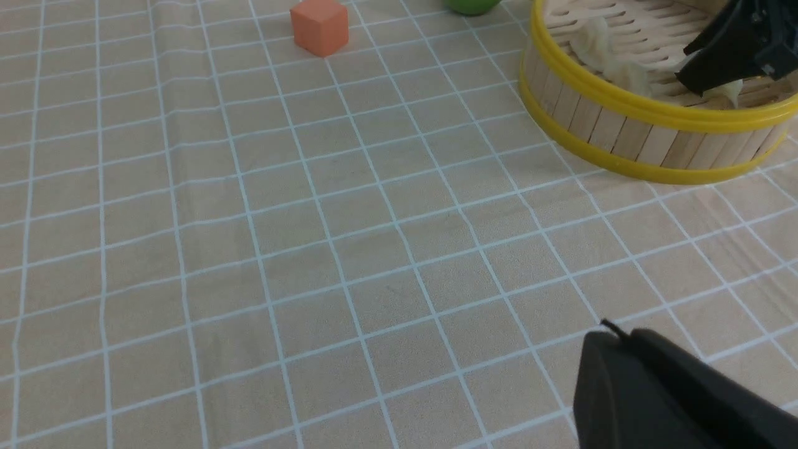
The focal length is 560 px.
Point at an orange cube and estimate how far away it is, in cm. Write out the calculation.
Location: (312, 30)
Endpoints: (293, 28), (348, 28)
Apparent span = 348 - 293 = 55 px
True span ≈ 4.8 cm
Distance = focal length × true span / apparent span = 560 × 4.8 / 55 = 48.9 cm
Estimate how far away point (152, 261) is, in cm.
36.3
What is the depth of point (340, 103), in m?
0.468
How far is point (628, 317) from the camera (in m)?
0.354
